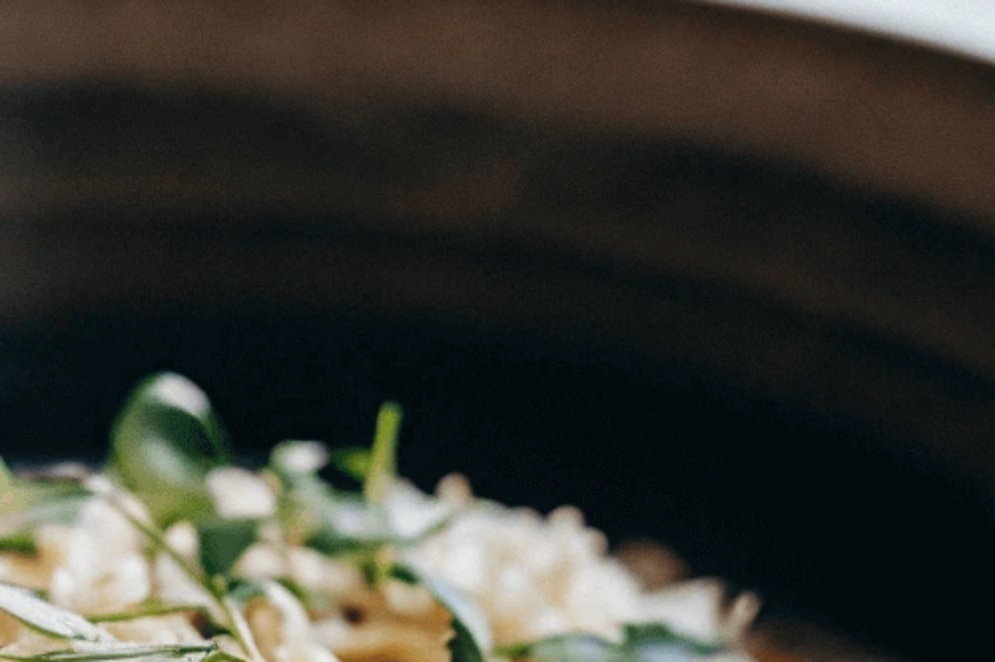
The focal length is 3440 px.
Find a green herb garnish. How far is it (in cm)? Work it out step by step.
Location: (615, 657)
Endpoints: (505, 657), (724, 649)
Apparent size = sqrt((724 - 505)^2 + (657 - 649)^2) = 219 px
Real size: about 1.6 cm
Distance from the camera = focal length * real size / apparent size = 3440 * 1.6 / 219 = 25.1 cm
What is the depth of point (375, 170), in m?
0.32
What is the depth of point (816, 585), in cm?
29.3
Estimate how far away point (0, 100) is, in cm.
32.0
